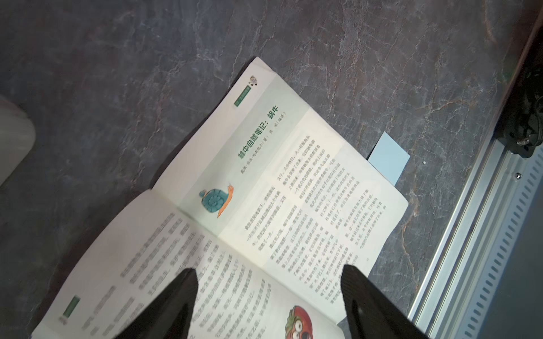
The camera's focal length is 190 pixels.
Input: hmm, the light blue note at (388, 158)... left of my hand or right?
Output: right
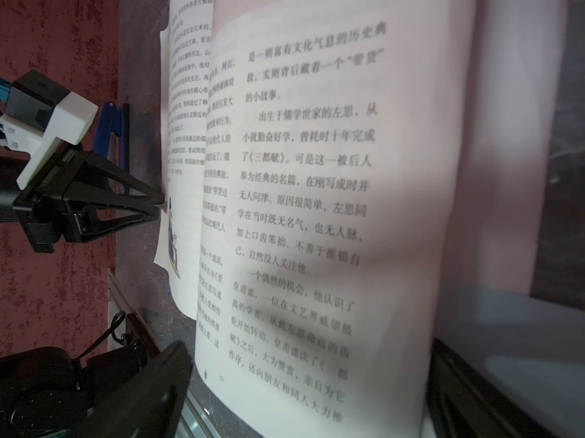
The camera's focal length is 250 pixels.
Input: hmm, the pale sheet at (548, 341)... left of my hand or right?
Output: right
